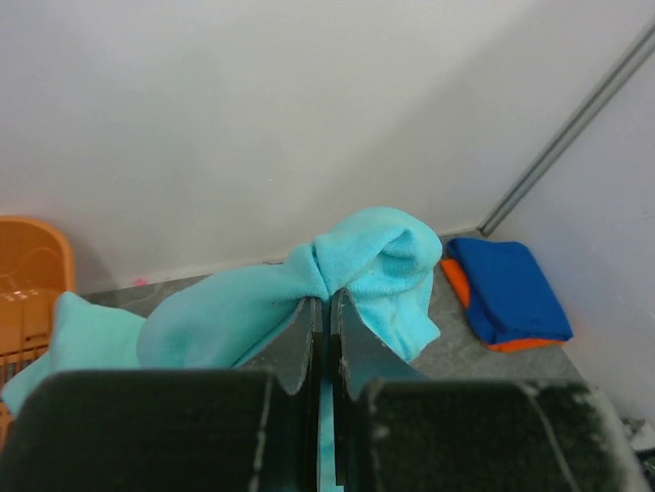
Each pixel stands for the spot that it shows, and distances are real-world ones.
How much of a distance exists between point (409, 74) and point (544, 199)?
494 mm

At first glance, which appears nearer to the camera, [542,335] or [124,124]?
[124,124]

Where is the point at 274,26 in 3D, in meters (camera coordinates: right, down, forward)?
(-0.061, -0.232, 0.417)

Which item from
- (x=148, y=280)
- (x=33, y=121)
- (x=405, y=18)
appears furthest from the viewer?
(x=148, y=280)

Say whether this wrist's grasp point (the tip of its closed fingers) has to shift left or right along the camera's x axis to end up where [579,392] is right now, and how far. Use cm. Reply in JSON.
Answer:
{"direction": "right", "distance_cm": 2.2}

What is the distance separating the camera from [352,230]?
151 mm

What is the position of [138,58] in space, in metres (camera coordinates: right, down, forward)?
(-0.192, -0.186, 0.392)

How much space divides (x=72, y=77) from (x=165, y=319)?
13.57 inches

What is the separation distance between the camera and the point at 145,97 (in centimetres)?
42.7

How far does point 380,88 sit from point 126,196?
0.364 m

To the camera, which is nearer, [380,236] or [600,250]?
[380,236]

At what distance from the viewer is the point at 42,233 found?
1.597 feet

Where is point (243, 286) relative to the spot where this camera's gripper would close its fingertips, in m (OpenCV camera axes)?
(-0.033, -0.004, 0.003)

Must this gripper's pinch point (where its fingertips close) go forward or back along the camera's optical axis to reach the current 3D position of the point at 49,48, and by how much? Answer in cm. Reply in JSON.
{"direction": "forward", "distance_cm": 20.8}

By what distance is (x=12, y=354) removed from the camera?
0.525 meters

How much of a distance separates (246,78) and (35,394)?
0.472 meters

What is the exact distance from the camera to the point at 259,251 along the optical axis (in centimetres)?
73.4

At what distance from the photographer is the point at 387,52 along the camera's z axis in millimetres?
497

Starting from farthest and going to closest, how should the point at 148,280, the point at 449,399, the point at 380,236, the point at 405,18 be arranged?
the point at 148,280 > the point at 405,18 > the point at 380,236 > the point at 449,399

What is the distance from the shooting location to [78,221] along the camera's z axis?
1.722 ft

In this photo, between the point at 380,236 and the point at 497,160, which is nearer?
the point at 380,236

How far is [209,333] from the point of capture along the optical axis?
151 mm

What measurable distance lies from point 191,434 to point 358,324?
0.077m

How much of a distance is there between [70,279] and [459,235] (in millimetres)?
780

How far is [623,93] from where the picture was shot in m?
0.694

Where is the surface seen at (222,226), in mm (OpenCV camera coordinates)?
(-176, -35, 638)

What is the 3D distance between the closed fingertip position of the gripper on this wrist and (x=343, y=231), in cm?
2.6
